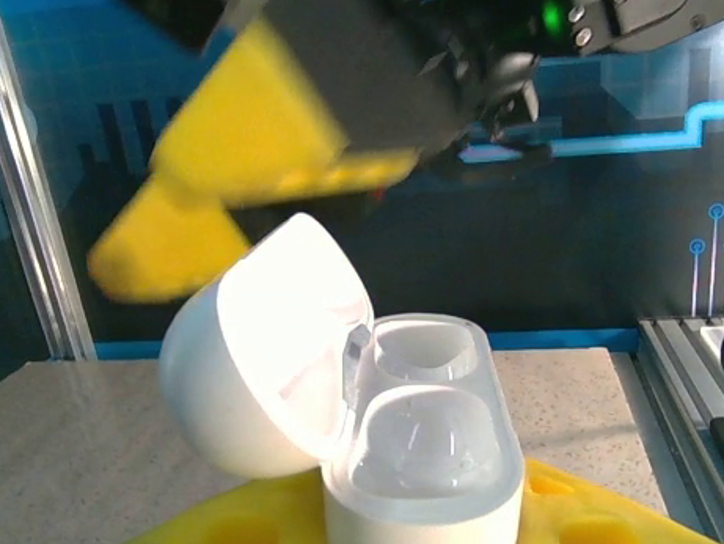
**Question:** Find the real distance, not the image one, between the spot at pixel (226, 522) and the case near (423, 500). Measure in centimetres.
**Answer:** 2.5 cm

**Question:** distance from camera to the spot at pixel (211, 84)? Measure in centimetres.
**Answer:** 13.5 cm

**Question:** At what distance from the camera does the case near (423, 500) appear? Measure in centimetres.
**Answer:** 5.8 cm

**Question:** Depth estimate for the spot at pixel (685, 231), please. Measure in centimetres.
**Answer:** 63.9 cm

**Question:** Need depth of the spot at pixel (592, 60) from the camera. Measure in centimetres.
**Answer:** 60.5 cm

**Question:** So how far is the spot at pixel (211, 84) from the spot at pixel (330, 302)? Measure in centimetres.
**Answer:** 7.3 cm

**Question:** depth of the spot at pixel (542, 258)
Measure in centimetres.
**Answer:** 68.4 cm

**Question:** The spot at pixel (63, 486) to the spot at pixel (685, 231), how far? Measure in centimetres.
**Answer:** 65.4 cm

